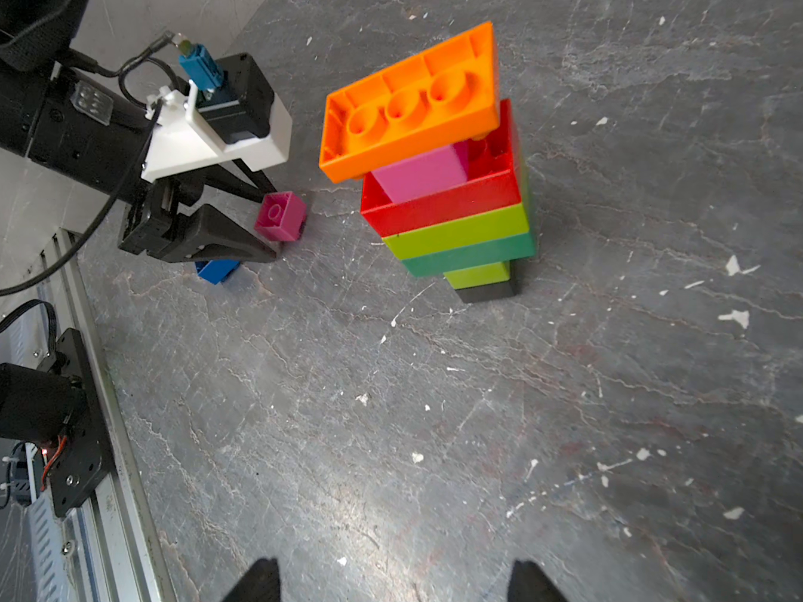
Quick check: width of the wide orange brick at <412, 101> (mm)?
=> 32 mm
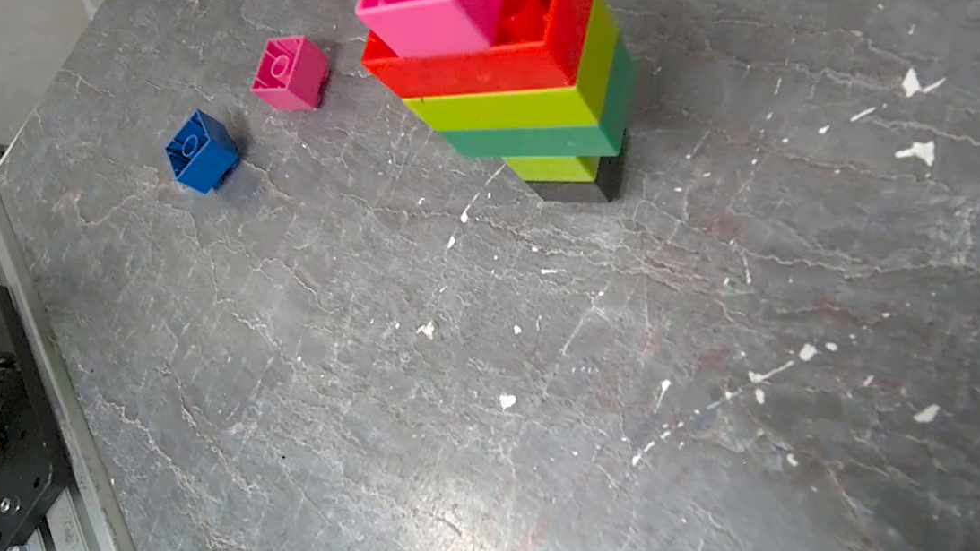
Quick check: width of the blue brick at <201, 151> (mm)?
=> 40 mm
